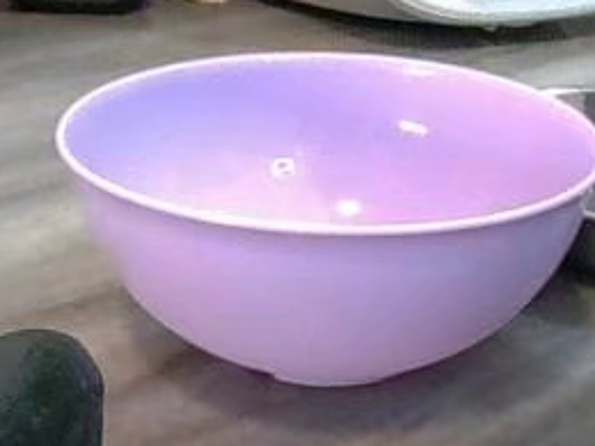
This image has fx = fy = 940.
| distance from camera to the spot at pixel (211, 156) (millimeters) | 294 |
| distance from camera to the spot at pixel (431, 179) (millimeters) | 299 |
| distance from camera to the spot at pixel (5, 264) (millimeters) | 315 |
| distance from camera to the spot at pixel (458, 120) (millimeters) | 300 |
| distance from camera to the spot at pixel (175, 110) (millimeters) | 291 |
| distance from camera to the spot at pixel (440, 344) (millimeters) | 221 |
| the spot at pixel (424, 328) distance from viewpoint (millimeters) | 212 |
